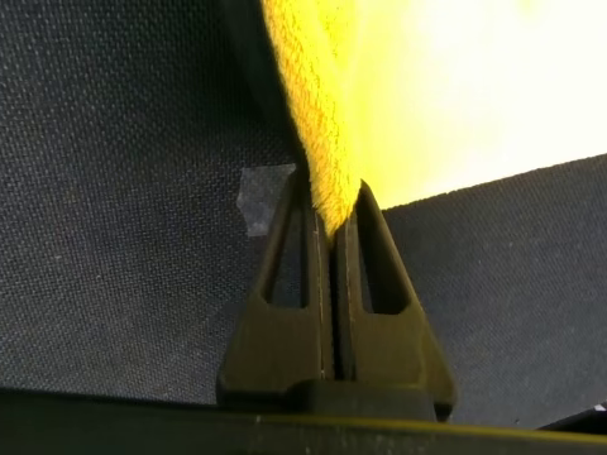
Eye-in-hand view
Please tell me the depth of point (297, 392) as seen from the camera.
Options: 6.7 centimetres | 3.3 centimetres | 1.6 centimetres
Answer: 6.7 centimetres
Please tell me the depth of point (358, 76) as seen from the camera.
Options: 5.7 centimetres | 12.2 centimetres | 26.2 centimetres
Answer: 12.2 centimetres
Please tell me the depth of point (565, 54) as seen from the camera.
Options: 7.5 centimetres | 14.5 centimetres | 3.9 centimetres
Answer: 14.5 centimetres
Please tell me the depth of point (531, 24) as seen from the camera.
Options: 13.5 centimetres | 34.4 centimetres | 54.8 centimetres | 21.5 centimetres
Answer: 13.5 centimetres
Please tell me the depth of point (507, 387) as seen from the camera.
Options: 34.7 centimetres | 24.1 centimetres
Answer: 24.1 centimetres
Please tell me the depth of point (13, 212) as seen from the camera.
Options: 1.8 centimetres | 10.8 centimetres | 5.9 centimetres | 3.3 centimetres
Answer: 10.8 centimetres
